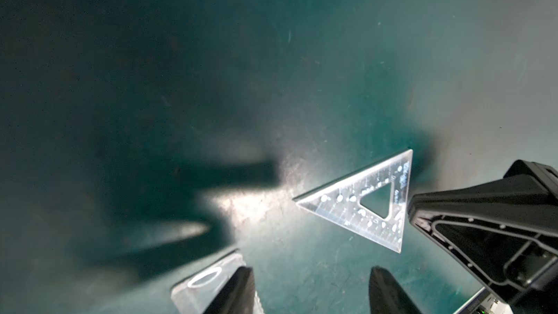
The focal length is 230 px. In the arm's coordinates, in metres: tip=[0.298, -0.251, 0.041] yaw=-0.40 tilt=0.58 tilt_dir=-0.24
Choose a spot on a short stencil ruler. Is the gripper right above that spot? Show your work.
Short stencil ruler: at (333, 201)
Spot straight below the gripper: (280, 236)
Error right in the picture: about 0.032 m
Error up in the picture: about 0.008 m
Picture right, in the arm's axes = (cos(yaw), sin(yaw)) = (cos(-0.40), sin(-0.40)) = (0.921, -0.389)
Picture up, in the arm's axes = (-sin(yaw), cos(yaw)) = (0.389, 0.921)
Move = error right * picture right + error up * picture up = 0.032 * (0.921, -0.389) + 0.008 * (0.389, 0.921) = (0.033, -0.005) m
New position = tip + move = (0.298, -0.251) + (0.033, -0.005) = (0.331, -0.256) m
Distance to move = sqrt(0.033^2 + (-0.005)^2) = 0.033 m
Lined up (within 0.02 m)? 0.033 >= 0.02, so no
